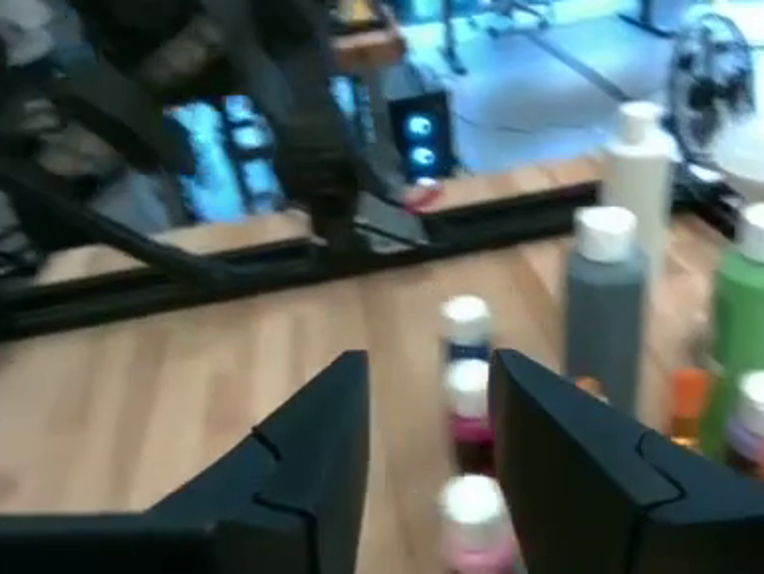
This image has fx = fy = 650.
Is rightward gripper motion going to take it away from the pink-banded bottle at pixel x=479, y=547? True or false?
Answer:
false
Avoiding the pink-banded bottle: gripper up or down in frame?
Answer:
up
